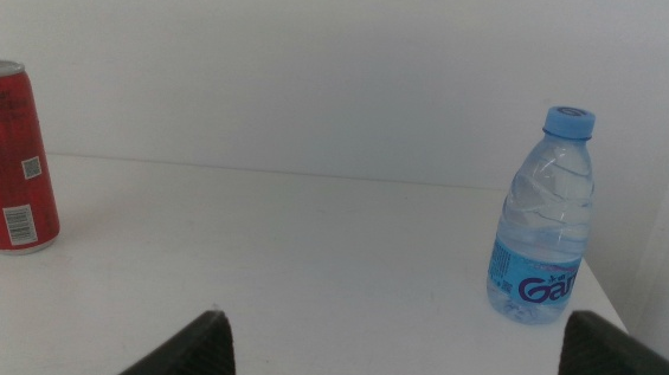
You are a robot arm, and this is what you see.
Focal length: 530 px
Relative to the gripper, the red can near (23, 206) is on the left.
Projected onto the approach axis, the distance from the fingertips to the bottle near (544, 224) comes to 24.8 cm.
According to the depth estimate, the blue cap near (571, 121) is 34.2 cm from the camera.
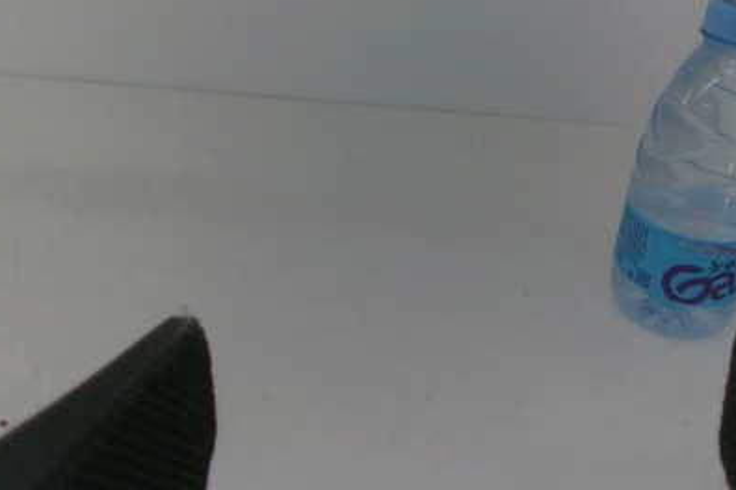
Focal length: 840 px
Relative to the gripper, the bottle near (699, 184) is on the right.
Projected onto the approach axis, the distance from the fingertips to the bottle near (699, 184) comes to 24.7 cm.
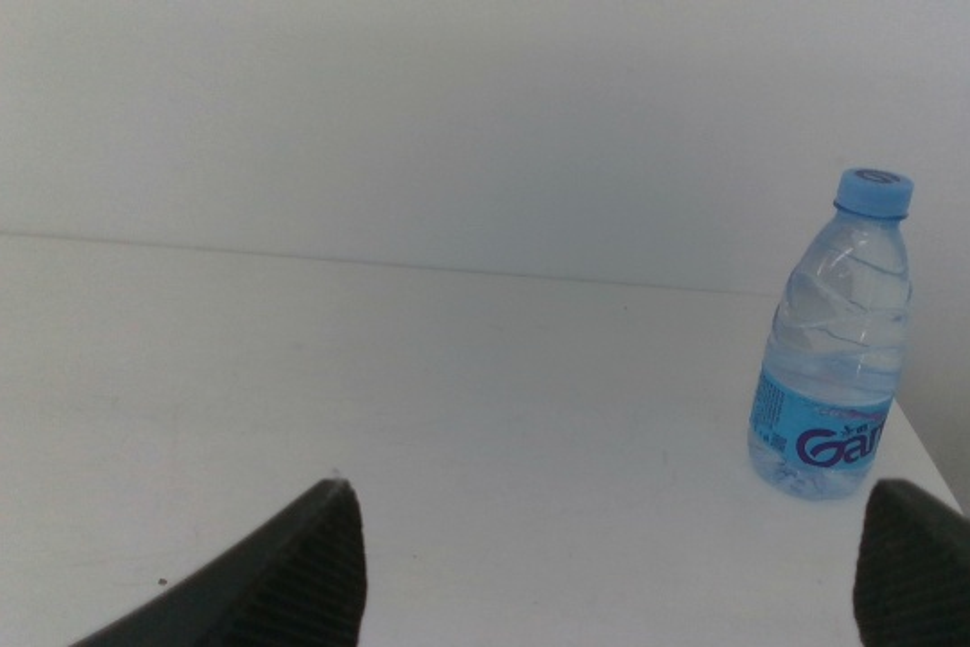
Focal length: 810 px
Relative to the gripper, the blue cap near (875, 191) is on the right.
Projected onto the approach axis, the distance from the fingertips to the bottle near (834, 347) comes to 24.8 cm.
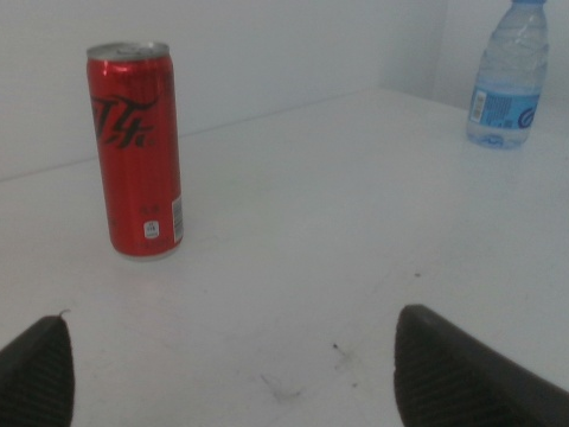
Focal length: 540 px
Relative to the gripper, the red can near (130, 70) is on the left.
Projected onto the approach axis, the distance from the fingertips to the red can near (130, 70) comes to 24.0 cm.
